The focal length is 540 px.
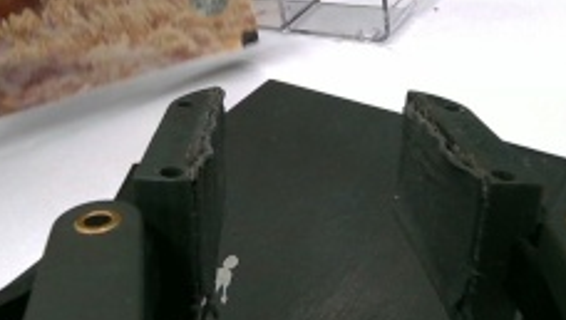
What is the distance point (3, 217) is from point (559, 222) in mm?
276

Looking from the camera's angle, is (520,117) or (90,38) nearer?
(520,117)

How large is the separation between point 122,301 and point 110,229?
0.047 ft

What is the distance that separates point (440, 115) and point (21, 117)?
13.21 inches

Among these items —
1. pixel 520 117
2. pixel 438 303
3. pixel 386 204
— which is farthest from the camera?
pixel 520 117

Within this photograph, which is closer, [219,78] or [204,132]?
[204,132]

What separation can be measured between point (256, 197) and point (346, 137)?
44 millimetres

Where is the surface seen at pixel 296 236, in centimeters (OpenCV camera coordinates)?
(0.4, 2.5, 17.8)

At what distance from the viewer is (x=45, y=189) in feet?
0.951

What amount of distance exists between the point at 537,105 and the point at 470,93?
34 mm

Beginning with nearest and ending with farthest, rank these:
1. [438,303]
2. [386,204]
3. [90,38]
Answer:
[438,303] → [386,204] → [90,38]

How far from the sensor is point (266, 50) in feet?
1.206

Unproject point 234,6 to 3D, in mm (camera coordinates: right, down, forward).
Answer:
(-30, -94, 321)

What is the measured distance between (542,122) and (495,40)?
0.275 feet

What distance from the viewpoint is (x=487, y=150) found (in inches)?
3.18

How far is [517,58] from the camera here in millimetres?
303

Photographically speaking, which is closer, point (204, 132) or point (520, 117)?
point (204, 132)

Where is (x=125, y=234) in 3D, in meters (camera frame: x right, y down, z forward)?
(-0.020, 0.009, 0.068)

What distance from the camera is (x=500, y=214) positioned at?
0.243 feet

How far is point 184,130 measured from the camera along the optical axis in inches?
3.42

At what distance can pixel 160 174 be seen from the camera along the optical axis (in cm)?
7.4

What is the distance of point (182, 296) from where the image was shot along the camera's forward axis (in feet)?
0.256

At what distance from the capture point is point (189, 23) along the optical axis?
0.319 metres
